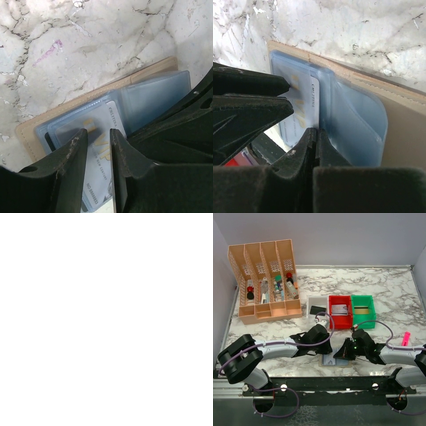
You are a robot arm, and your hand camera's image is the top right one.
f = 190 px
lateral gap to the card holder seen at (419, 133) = 5.2 centimeters right
